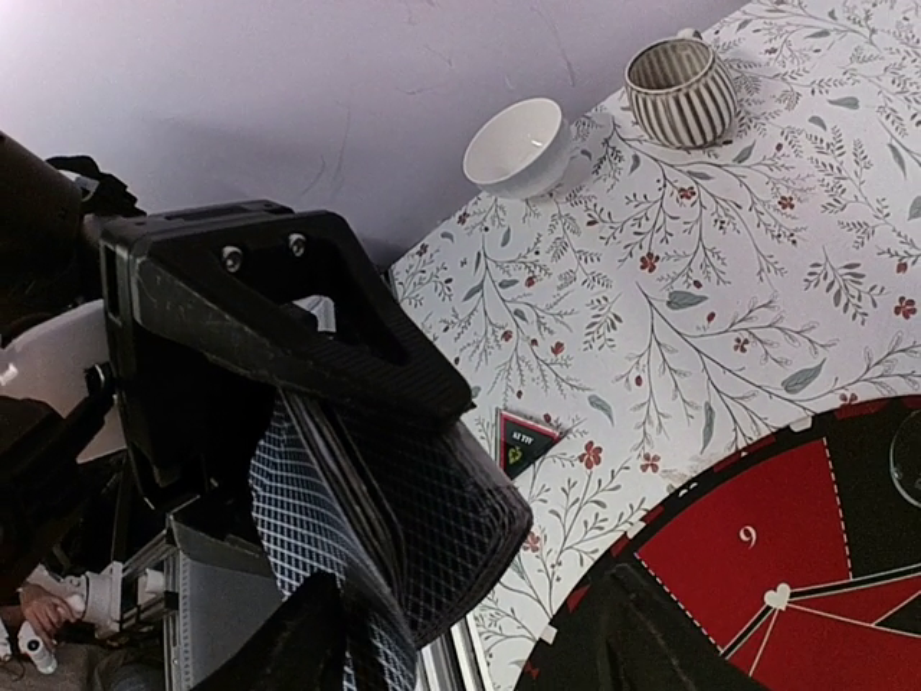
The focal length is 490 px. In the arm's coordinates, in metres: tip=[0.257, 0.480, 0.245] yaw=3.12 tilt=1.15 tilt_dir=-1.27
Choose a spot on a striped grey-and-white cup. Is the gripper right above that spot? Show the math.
Striped grey-and-white cup: at (695, 101)
Where the gripper would land: (469, 594)
Error right in the picture ≈ 0.121 m
Error up in the picture ≈ 0.343 m
Picture right, in the arm's axes = (cos(yaw), sin(yaw)) = (cos(3.12), sin(3.12)) = (-1.000, 0.022)
Picture up, in the arm's axes = (-sin(yaw), cos(yaw)) = (-0.022, -1.000)
Move = error right × picture right + error up × picture up = 0.121 × (-1.000, 0.022) + 0.343 × (-0.022, -1.000) = (-0.129, -0.340) m
Target = tip + move = (0.257, 0.480) + (-0.129, -0.340) = (0.128, 0.140) m
Distance to move = √((-0.129)² + (-0.340)²) = 0.364 m
Lined up (within 0.02 m)? 0.364 ≥ 0.02, so no
